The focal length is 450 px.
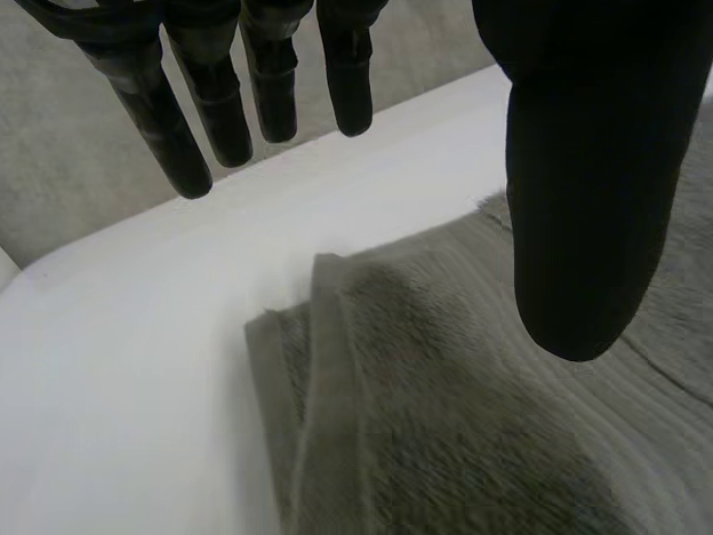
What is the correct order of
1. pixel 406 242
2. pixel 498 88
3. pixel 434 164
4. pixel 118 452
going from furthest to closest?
pixel 498 88 → pixel 434 164 → pixel 406 242 → pixel 118 452

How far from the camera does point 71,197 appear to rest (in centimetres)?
55.0

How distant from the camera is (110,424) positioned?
0.225 metres

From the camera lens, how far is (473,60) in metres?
0.610

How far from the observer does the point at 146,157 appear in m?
0.554

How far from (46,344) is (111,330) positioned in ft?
0.212

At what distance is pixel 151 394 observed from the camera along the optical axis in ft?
0.770

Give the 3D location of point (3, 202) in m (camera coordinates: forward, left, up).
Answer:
(0.533, 0.422, 0.077)

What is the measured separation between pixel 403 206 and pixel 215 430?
0.200 metres

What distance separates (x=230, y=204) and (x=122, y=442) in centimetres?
30.6

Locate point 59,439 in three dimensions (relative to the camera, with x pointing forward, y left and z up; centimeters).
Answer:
(22.9, 15.4, -8.9)

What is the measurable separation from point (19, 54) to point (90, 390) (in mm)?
427

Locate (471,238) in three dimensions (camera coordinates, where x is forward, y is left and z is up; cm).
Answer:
(25.5, -6.5, 1.7)

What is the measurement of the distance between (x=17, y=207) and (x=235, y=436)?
521 mm

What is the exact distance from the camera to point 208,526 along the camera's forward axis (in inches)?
6.15

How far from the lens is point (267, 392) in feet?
0.672

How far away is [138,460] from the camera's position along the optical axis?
197 millimetres

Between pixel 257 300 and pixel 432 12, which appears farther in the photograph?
pixel 432 12

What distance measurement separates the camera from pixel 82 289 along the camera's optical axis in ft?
1.335

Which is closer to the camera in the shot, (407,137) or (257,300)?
(257,300)

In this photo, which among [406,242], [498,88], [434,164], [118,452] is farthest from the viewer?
[498,88]

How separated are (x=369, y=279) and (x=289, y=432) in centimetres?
10.1

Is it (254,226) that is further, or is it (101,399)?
(254,226)
